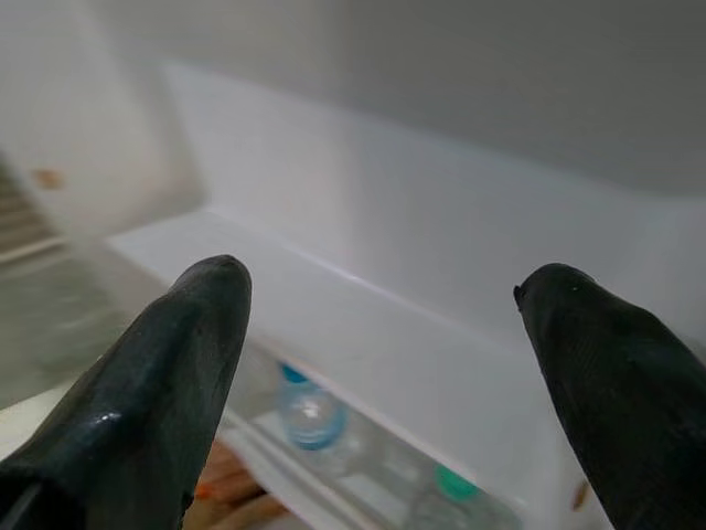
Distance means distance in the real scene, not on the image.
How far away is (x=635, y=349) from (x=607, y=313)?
0.01 metres

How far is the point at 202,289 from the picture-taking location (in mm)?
79

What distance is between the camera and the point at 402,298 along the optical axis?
33.7 cm

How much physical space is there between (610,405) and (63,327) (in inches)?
36.95

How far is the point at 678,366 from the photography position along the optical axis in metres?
0.06

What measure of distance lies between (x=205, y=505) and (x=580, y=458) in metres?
0.69

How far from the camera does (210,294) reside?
7.9cm

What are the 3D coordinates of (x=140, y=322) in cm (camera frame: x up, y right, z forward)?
(-1.0, -3.3, 7.0)

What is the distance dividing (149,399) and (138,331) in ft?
0.04

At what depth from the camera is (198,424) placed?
71mm

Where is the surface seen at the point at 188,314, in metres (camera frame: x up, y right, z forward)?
(-0.008, -0.026, 0.071)

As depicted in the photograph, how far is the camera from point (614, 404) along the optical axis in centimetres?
6.9

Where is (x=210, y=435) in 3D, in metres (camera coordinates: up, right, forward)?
(-0.030, -0.025, 0.078)

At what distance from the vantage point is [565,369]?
82 mm

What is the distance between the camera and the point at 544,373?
93 millimetres

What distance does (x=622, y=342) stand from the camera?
6.9 cm
